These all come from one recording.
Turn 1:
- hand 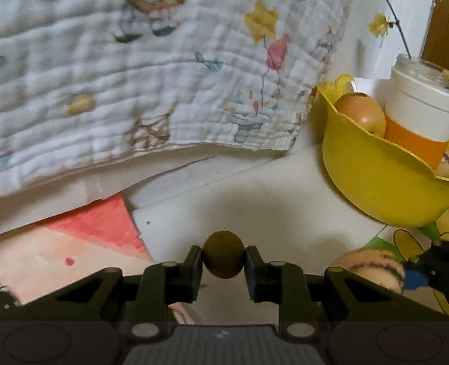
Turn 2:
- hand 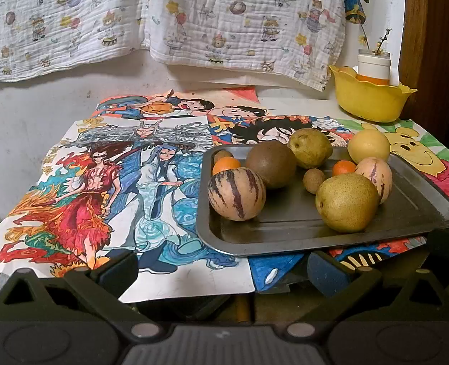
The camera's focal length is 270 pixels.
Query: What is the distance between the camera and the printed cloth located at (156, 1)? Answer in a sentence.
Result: Measured from the camera, the printed cloth located at (156, 1) is 42.4 cm away.
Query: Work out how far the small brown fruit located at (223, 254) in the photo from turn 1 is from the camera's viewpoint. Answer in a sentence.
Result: The distance between the lens and the small brown fruit located at (223, 254) in the photo from turn 1 is 14.4 cm.
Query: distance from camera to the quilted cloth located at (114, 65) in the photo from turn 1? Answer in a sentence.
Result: From the lens, the quilted cloth located at (114, 65) in the photo from turn 1 is about 12.6 cm away.
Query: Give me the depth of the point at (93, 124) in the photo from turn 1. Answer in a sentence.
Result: The depth of the point at (93, 124) in the photo from turn 1 is 13.8 cm.
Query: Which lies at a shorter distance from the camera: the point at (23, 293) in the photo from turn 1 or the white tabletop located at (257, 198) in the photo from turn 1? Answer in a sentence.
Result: Comparing the point at (23, 293) in the photo from turn 1 with the white tabletop located at (257, 198) in the photo from turn 1, the nearer to the camera is the point at (23, 293) in the photo from turn 1.
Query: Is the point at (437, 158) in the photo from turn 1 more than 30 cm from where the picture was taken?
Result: nope
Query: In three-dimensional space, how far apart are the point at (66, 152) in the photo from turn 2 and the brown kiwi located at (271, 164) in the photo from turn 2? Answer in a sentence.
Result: distance from the point at (66, 152) in the photo from turn 2 to the brown kiwi located at (271, 164) in the photo from turn 2 is roughly 28.0 cm
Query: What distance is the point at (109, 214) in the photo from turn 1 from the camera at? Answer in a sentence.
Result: The z-distance from the camera to the point at (109, 214) in the photo from turn 1 is 20.0 cm.
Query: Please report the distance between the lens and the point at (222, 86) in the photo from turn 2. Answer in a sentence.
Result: Looking through the camera, the point at (222, 86) in the photo from turn 2 is about 60.8 cm away.
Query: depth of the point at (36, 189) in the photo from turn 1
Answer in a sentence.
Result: From the look of it, the point at (36, 189) in the photo from turn 1 is 14.3 cm from the camera.
